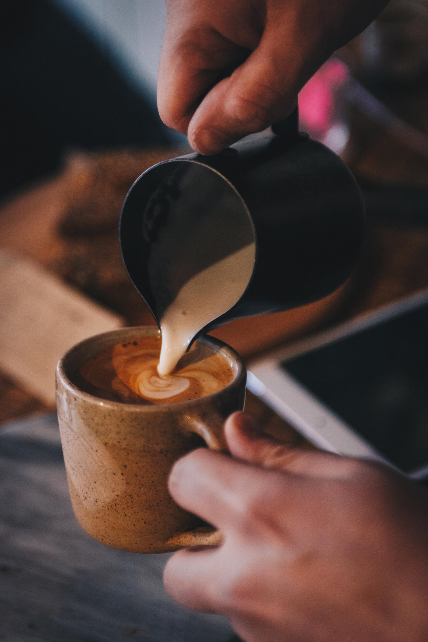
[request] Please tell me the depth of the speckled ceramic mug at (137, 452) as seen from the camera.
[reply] The z-distance from the camera to the speckled ceramic mug at (137, 452) is 0.368 meters.
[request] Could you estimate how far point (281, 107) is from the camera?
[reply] The estimated depth of point (281, 107) from the camera is 0.386 meters.
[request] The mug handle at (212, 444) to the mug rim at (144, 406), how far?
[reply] A string stretched from the mug handle at (212, 444) to the mug rim at (144, 406) would measure 0.033 meters.
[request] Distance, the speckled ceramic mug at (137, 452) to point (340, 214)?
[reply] Point (340, 214) lies at a distance from the speckled ceramic mug at (137, 452) of about 0.143 meters.
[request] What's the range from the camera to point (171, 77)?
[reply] The camera is separated from point (171, 77) by 0.395 meters.
